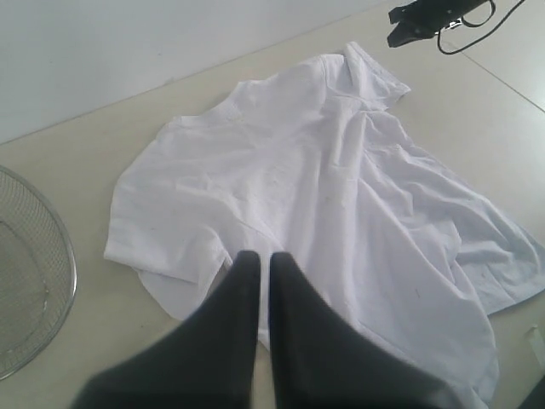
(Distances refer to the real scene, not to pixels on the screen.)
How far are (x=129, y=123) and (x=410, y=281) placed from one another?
50.5cm

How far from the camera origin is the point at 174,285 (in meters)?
0.546

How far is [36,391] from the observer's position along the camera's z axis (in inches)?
18.40

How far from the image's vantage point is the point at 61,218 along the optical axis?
1.924 feet

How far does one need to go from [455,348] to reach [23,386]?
516 millimetres

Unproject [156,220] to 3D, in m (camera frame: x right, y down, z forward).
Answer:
(-0.162, 0.048, 0.589)

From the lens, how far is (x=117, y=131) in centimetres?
68.6

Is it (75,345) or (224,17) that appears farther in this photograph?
(224,17)

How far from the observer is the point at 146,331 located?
1.688 feet

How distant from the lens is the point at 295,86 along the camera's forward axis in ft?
2.498

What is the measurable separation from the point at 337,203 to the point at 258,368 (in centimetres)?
56.1

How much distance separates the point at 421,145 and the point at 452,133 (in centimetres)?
7.6

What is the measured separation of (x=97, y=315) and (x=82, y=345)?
3.6 cm

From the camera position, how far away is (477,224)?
0.667m

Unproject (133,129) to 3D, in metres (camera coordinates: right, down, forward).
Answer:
(-0.228, -0.093, 0.693)

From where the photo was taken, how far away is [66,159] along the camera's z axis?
64.3 centimetres

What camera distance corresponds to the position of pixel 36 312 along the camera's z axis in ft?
1.659

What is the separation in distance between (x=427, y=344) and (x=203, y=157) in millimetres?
416

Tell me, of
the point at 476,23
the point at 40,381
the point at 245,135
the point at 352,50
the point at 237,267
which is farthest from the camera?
the point at 476,23

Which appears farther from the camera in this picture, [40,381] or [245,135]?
[245,135]

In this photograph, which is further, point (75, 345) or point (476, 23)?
point (476, 23)

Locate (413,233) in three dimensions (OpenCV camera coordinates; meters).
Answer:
(0.216, 0.074, 0.642)

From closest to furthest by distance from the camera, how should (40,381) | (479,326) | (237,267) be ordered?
(237,267) → (40,381) → (479,326)
